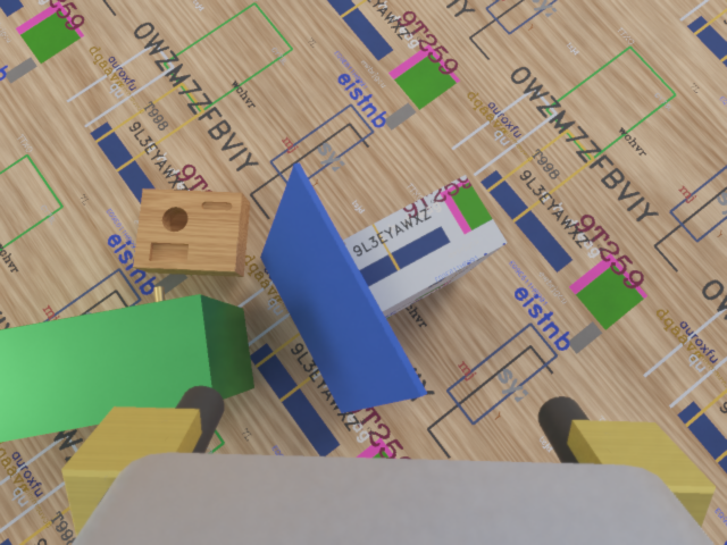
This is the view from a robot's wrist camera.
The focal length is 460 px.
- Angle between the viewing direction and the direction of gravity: 9°
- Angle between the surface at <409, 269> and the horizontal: 0°
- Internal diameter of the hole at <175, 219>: 2 centimetres
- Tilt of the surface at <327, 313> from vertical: 22°
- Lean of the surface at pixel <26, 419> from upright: 90°
